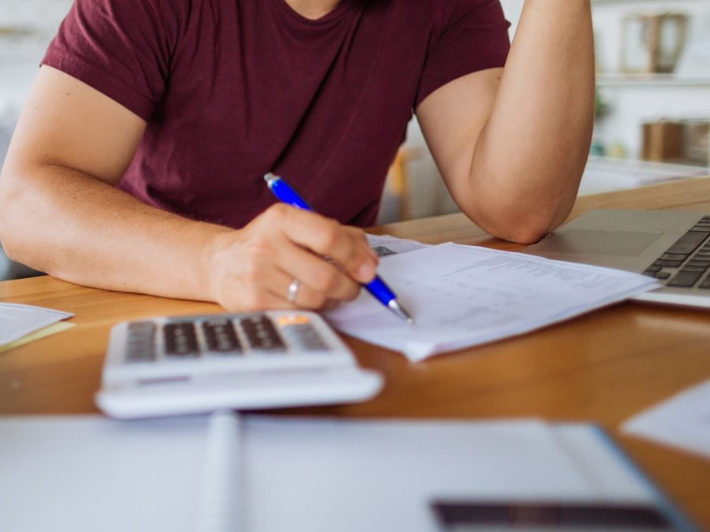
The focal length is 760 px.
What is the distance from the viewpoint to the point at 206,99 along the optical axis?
1017 mm

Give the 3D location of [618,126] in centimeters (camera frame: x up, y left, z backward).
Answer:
(63, -119, -341)

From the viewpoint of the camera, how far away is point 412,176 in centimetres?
421

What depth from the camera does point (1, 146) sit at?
11.7 ft

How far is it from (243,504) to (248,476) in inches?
1.0

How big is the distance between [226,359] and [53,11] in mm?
4257

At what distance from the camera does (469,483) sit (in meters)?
0.33

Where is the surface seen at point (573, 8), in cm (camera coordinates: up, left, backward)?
(29, -24, -84)

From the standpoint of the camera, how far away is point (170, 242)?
2.17ft

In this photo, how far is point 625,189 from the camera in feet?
4.16

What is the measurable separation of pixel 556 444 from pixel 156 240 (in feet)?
1.40

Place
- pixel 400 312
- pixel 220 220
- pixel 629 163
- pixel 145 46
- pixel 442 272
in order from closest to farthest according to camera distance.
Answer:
pixel 400 312, pixel 442 272, pixel 145 46, pixel 220 220, pixel 629 163

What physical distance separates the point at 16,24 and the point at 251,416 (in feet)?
14.0

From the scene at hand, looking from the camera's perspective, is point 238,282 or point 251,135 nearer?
point 238,282

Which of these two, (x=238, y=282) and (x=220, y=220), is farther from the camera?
(x=220, y=220)

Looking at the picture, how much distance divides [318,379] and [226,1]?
2.42ft

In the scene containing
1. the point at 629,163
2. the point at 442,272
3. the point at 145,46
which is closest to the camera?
the point at 442,272

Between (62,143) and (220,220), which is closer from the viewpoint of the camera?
(62,143)

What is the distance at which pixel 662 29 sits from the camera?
301 centimetres

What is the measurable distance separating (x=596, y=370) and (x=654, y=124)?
2873 millimetres

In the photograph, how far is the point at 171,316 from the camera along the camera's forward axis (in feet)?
1.90

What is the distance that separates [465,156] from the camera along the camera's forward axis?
103 cm

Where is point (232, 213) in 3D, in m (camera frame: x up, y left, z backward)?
(0.08, 0.17, -1.09)
